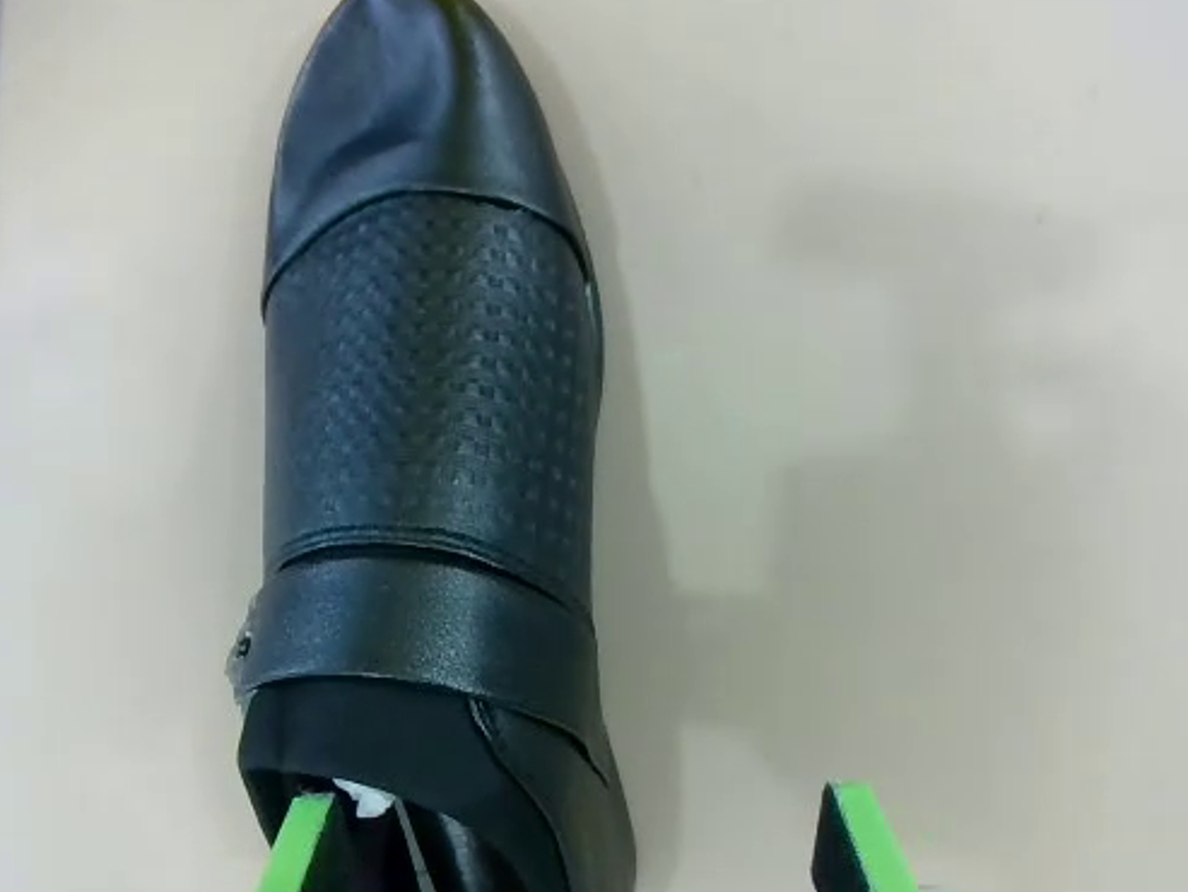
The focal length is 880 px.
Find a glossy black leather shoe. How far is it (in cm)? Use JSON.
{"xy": [418, 649], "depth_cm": 14.9}
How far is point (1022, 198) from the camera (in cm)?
17.8
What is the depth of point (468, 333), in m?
0.166
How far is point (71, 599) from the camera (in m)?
0.282
